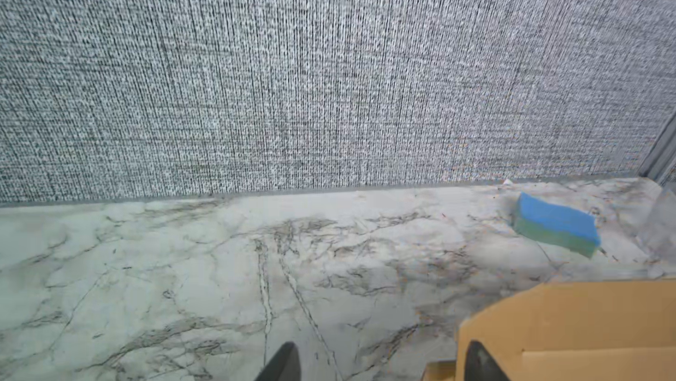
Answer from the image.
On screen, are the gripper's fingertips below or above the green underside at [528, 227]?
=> below
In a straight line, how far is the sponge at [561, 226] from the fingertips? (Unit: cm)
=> 43.5
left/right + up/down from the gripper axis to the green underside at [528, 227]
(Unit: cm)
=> right 22.0 / down 16.8
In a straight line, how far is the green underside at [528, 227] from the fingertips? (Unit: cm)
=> 41.7
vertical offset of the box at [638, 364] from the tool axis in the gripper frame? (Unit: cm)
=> down 8.2
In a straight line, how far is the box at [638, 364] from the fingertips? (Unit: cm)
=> 18.1
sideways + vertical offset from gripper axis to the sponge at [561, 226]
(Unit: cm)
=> right 26.4 / down 16.2
